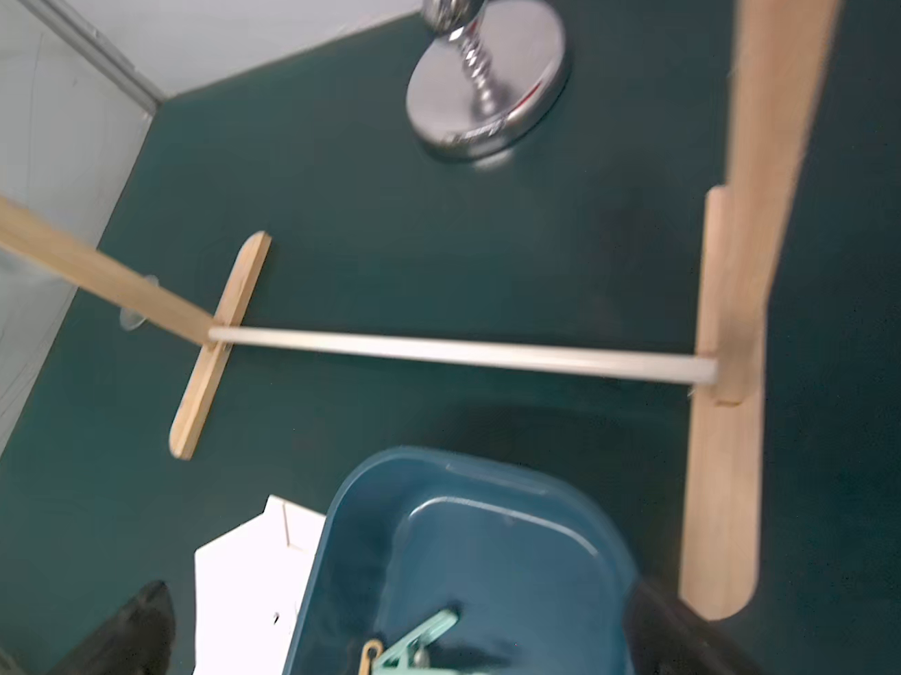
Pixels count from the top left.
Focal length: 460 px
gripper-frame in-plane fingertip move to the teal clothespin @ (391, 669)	left by 0.4 cm, down by 19.6 cm
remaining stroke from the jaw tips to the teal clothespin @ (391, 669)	10.4 cm
